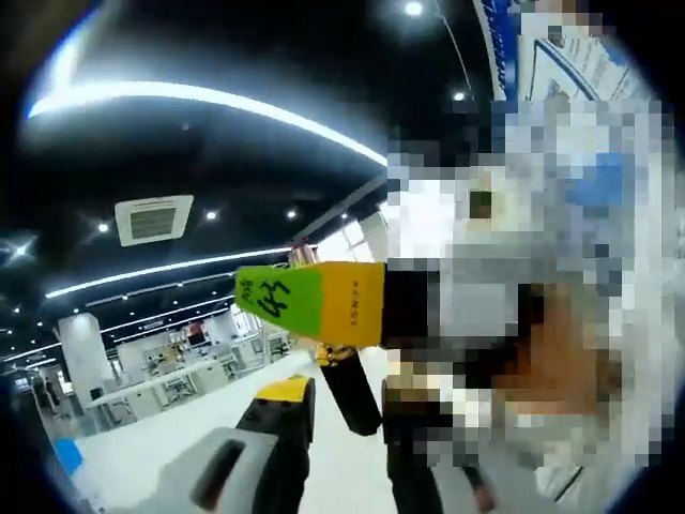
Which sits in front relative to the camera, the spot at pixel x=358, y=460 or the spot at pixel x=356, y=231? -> spot at pixel x=358, y=460
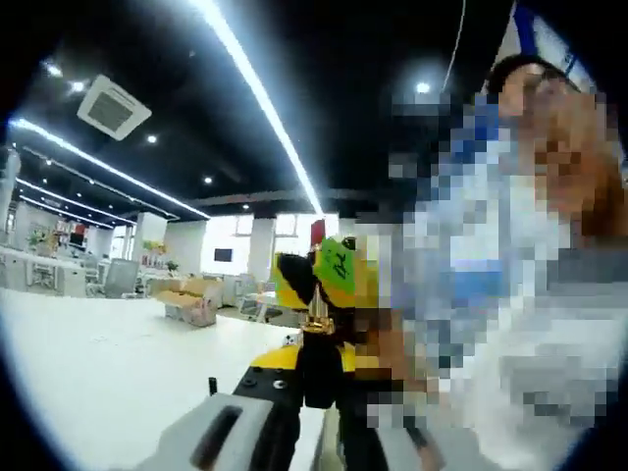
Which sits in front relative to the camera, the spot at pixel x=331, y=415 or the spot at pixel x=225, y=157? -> spot at pixel x=331, y=415
